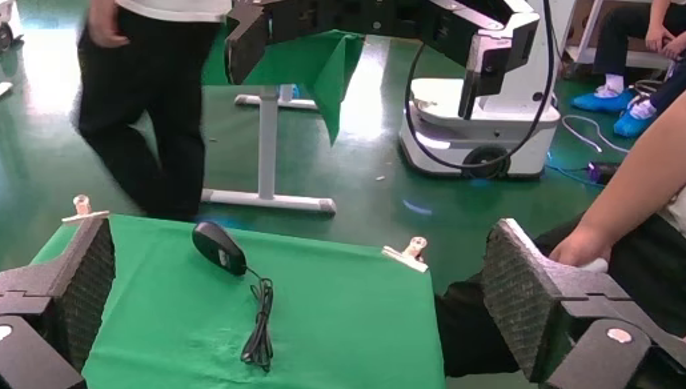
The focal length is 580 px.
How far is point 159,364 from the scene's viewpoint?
2.186 ft

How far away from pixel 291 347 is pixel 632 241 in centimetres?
46.8

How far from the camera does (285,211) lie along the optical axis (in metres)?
2.131

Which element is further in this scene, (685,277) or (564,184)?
(564,184)

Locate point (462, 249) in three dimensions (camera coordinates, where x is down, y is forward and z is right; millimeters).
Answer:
(192, 2064, 402)

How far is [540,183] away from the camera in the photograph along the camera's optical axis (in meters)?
2.531

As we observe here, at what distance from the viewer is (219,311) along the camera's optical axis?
0.752 m

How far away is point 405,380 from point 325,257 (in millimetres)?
242

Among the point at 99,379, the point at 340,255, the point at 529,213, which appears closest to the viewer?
the point at 99,379

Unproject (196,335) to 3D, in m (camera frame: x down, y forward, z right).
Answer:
(0.179, 0.714, -0.187)

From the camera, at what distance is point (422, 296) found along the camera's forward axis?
826mm

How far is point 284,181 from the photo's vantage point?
7.600 feet

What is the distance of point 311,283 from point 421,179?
167.3 centimetres

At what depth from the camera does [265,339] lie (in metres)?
0.715

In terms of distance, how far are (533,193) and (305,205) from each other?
37.55 inches

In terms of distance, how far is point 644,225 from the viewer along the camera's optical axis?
81.0 cm

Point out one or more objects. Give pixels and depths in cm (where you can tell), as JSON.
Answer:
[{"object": "mouse", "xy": [220, 247], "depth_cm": 81.3}, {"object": "walking person", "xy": [152, 28]}]

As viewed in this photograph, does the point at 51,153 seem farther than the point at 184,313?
Yes
